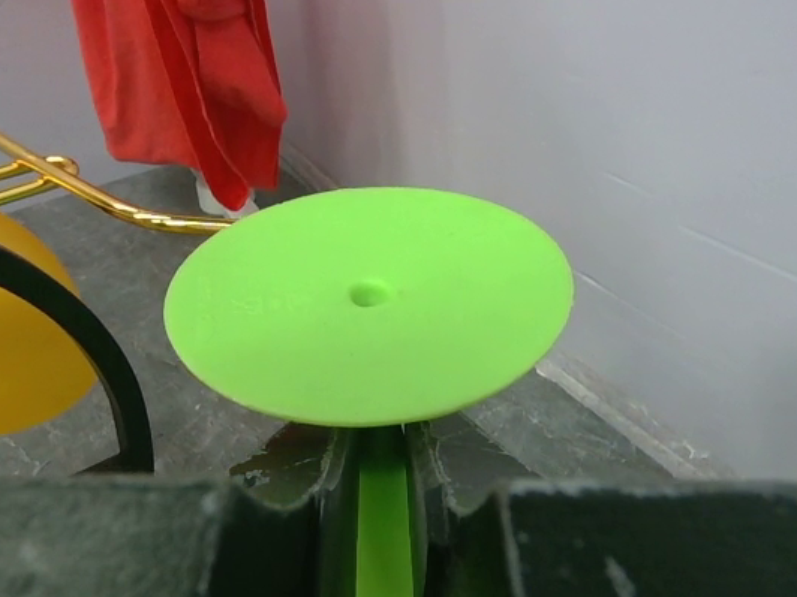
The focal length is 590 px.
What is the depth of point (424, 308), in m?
0.10
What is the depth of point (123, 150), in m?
0.56
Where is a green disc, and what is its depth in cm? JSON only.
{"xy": [369, 305], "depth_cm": 10.6}
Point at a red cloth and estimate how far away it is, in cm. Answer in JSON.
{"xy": [170, 14], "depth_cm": 38.1}
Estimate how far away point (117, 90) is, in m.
0.51
